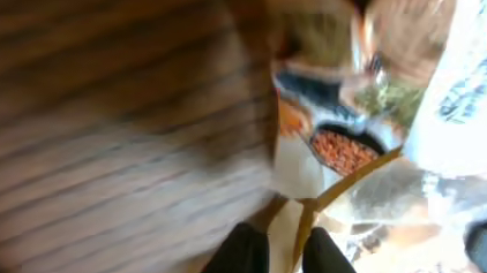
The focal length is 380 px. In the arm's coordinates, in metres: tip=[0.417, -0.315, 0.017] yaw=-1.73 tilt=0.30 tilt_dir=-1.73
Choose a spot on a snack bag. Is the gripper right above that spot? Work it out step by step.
Snack bag: at (374, 65)
Spot straight below the gripper: (259, 197)
Gap right in the picture ≈ 0.022 m
Gap up in the picture ≈ 0.045 m
Picture right, in the arm's axes = (cos(yaw), sin(yaw)) = (cos(-1.73), sin(-1.73)) = (-0.159, -0.987)
Picture up, in the arm's axes = (-sin(yaw), cos(yaw)) = (0.987, -0.159)
Move = gap right * picture right + gap up * picture up = 0.022 * (-0.159, -0.987) + 0.045 * (0.987, -0.159) = (0.041, -0.029) m
New position = tip + move = (0.417, -0.315) + (0.041, -0.029) = (0.458, -0.344) m
Distance to move = sqrt(0.041^2 + (-0.029)^2) = 0.050 m
Lined up (within 0.02 m)? 0.050 >= 0.02, so no
